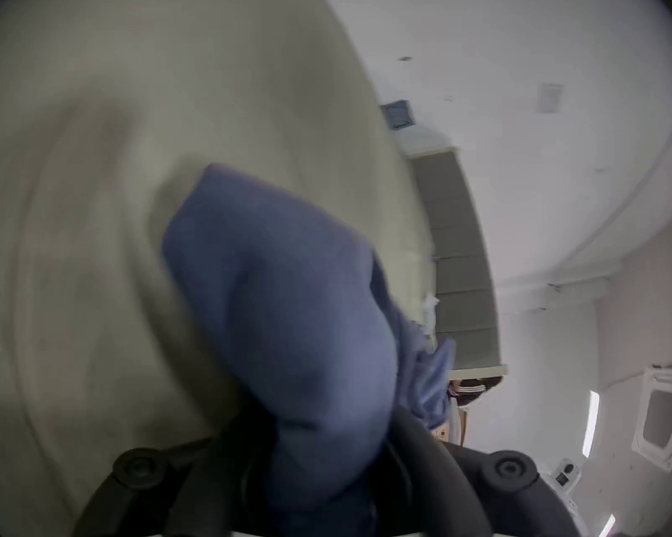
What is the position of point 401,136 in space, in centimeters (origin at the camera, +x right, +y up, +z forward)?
(36.8, 73.8, 116.4)

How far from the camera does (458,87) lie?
0.824m

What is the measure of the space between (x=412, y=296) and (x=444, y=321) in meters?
0.521

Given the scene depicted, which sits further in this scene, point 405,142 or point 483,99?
point 405,142

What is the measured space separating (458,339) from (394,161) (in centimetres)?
73.9

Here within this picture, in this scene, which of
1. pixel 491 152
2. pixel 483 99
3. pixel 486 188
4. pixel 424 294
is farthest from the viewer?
pixel 486 188

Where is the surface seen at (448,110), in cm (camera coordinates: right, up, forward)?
(58.6, 81.6, 97.0)

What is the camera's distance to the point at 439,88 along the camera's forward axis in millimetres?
853

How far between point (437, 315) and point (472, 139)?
1047 mm

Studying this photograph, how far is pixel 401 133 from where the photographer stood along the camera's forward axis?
1.150m

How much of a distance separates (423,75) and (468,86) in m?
0.245

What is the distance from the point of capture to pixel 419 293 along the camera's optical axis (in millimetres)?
624

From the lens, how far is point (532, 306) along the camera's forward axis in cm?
290.3

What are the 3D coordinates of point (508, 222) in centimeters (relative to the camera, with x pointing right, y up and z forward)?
(173.3, 46.6, 196.7)

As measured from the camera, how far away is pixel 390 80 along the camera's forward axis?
838 millimetres

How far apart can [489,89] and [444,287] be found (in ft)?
3.354

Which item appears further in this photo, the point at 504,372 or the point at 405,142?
the point at 405,142

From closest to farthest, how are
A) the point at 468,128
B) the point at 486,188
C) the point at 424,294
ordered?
the point at 424,294
the point at 468,128
the point at 486,188

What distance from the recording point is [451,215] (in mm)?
1041

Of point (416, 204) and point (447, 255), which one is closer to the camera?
point (416, 204)

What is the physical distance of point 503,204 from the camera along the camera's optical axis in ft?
5.598

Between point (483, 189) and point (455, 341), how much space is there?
1306 mm

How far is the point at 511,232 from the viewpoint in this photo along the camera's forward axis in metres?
2.138
